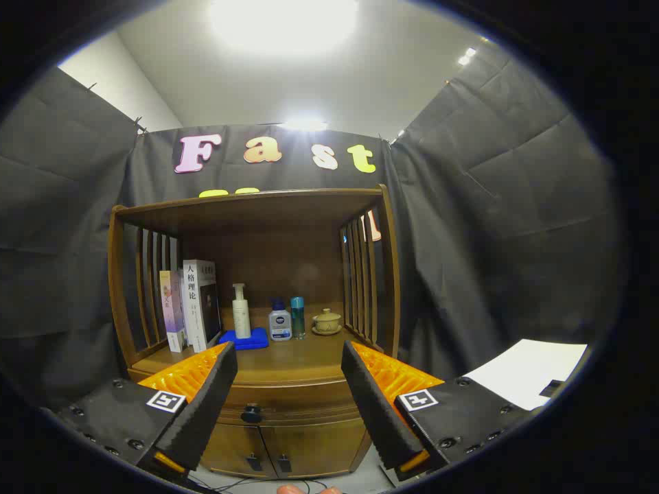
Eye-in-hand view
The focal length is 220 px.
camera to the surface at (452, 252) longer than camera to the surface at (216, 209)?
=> yes
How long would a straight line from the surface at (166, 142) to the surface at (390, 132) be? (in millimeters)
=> 2503mm
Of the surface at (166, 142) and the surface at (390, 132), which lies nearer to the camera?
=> the surface at (166, 142)
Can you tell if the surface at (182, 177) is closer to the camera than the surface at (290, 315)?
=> no
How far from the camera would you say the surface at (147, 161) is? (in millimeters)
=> 977mm
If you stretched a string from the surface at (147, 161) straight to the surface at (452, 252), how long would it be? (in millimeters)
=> 1878mm
